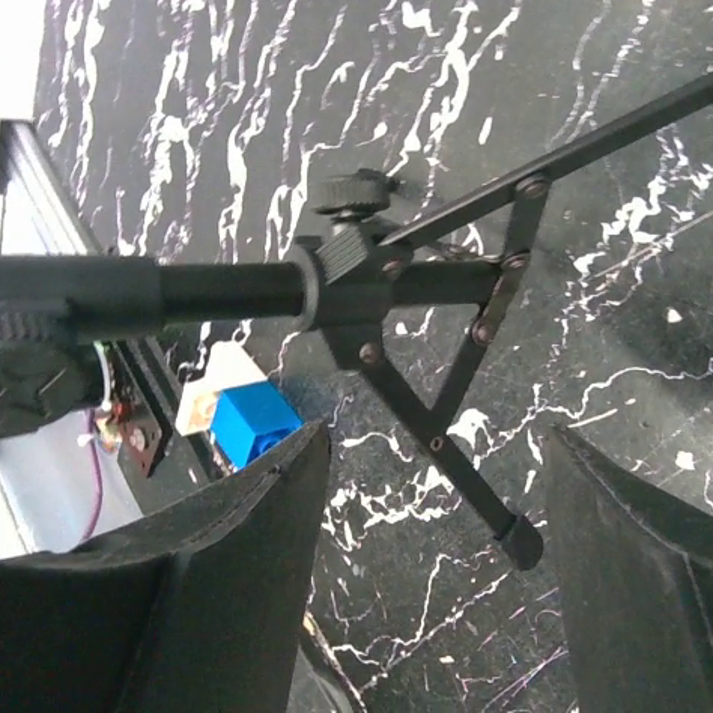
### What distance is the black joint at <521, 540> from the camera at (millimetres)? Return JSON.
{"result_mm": 224}

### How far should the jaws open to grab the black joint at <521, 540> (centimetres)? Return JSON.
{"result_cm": 1.5}

